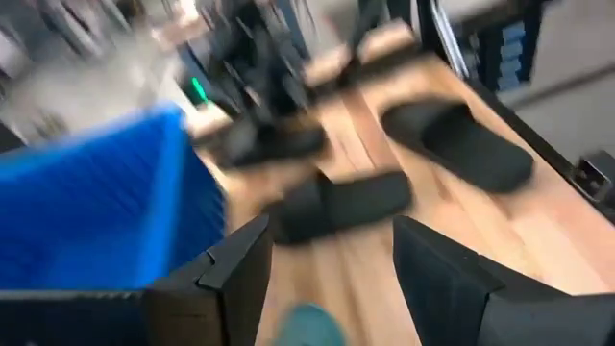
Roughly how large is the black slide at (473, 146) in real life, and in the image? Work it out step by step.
Real size ≈ 22.8 cm
Opposite edges: (399, 105), (529, 178)
Size in pixels = √((529 - 399)² + (178 - 105)²) = 149 px
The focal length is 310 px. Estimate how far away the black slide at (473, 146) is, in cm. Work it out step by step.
Depth = focal length · real size / size in pixels = 310 · 22.8 / 149 = 47.4 cm
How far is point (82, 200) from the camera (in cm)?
60.9
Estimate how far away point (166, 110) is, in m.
0.514
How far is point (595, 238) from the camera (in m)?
0.360
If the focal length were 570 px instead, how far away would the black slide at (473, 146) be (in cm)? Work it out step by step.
Depth = focal length · real size / size in pixels = 570 · 22.8 / 149 = 87.2 cm
